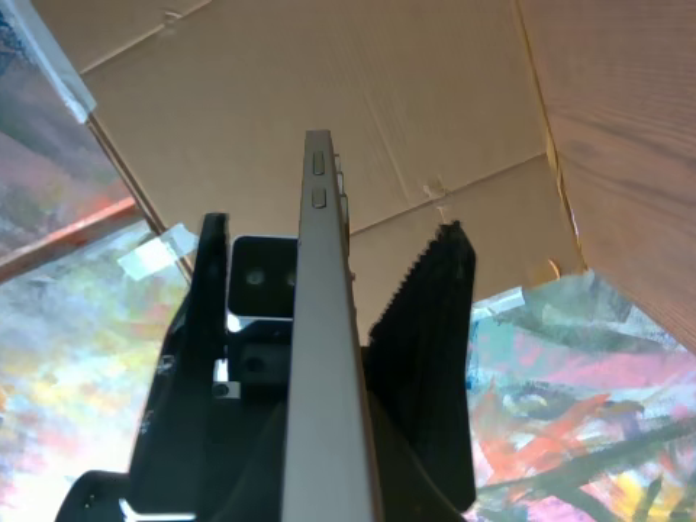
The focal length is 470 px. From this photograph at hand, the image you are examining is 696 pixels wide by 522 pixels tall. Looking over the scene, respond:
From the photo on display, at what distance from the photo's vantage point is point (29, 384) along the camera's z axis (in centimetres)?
84.8

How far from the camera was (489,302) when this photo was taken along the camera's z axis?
2.703 feet

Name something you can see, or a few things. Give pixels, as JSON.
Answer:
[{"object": "phone", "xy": [324, 363]}]

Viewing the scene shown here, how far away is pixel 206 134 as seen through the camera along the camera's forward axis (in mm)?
676

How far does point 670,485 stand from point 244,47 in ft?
3.825

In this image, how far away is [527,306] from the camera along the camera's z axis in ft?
2.749

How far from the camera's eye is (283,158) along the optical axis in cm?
69.7

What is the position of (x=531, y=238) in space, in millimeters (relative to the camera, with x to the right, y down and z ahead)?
(291, -36, 774)

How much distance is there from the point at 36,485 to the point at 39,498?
0.040 meters

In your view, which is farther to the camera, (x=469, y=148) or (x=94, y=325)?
(x=94, y=325)

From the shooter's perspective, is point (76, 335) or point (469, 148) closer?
point (469, 148)

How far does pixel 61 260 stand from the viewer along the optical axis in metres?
0.749

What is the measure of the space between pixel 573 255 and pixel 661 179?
33.2 centimetres

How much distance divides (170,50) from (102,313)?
0.458 meters

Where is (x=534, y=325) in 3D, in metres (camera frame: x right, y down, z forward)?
(0.326, 0.114, 0.855)

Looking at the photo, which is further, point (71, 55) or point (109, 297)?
point (109, 297)

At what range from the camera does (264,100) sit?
0.661m

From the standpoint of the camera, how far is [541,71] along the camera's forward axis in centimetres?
63.5
